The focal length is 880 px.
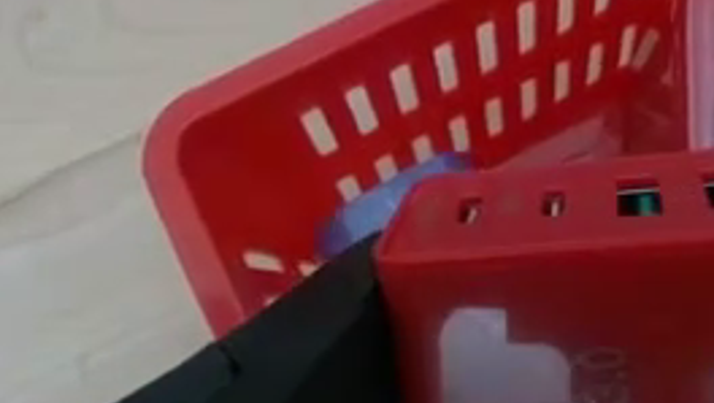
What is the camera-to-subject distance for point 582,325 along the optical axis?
0.081m

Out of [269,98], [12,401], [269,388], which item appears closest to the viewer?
[269,388]

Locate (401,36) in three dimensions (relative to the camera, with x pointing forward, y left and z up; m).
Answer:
(0.116, -0.006, 0.022)

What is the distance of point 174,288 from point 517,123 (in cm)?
7.0

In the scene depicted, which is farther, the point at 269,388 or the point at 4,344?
the point at 4,344

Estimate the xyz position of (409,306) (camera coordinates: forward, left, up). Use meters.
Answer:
(0.085, -0.005, -0.010)

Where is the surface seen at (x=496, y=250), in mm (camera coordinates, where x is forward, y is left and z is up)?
(82, -13, -5)

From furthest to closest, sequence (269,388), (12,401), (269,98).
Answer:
(12,401) → (269,98) → (269,388)

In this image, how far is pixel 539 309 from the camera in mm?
82

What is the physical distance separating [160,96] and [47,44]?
0.025 metres

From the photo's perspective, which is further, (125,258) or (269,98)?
(125,258)

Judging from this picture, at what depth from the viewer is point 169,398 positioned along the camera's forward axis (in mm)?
72

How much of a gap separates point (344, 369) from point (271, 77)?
0.047 metres

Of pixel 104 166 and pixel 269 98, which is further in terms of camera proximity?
pixel 104 166

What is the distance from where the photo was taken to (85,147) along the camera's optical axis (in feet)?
0.582

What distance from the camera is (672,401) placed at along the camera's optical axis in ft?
0.264

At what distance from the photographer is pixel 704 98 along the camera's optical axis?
115 mm

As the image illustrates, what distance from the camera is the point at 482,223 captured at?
88 mm

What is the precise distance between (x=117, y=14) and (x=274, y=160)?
0.242 feet

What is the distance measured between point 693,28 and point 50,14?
5.00 inches

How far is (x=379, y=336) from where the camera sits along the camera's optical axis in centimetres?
8.9

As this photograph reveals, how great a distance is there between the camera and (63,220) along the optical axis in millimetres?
175
